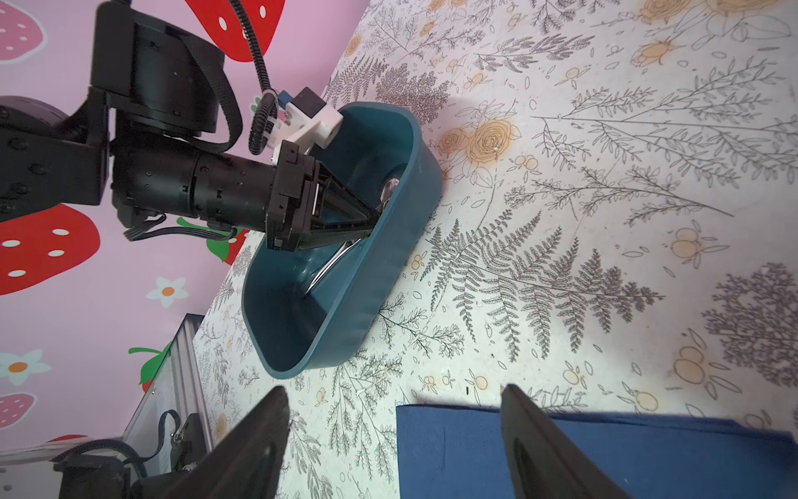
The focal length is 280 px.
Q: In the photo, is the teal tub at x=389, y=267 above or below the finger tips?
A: Above
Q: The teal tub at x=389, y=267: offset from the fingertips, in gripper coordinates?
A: Left by 0.2 cm, down by 4.2 cm, forward by 15.1 cm
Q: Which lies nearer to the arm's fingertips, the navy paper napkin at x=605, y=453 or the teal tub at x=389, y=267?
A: The navy paper napkin
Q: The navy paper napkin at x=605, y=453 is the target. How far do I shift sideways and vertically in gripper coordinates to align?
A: Right by 11.1 cm, down by 7.0 cm
